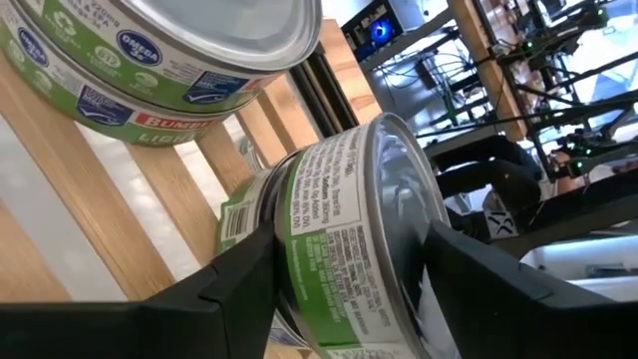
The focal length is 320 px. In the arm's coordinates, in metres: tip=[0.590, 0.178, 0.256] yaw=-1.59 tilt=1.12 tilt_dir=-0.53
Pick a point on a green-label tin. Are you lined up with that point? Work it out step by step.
Green-label tin: at (348, 219)
Spot straight below the gripper: (351, 239)
Error right in the picture ≈ -0.023 m
Error up in the picture ≈ -0.005 m, after correcting for the viewing angle (in raw pixels, the point is above the landing spot)
Picture right, in the arm's axes = (cos(yaw), sin(yaw)) = (cos(-1.59), sin(-1.59)) = (-0.019, -1.000)
Picture up, in the arm's axes = (-sin(yaw), cos(yaw)) = (1.000, -0.019)
Move = error right × picture right + error up × picture up = -0.023 × (-0.019, -1.000) + (-0.005) × (1.000, -0.019) = (-0.005, 0.023) m
New position = tip + move = (0.590, 0.178) + (-0.005, 0.023) = (0.585, 0.201) m
Length of the move = √((-0.005)² + 0.023²) = 0.024 m
Lined up (within 0.02 m)? 0.024 ≥ 0.02, so no
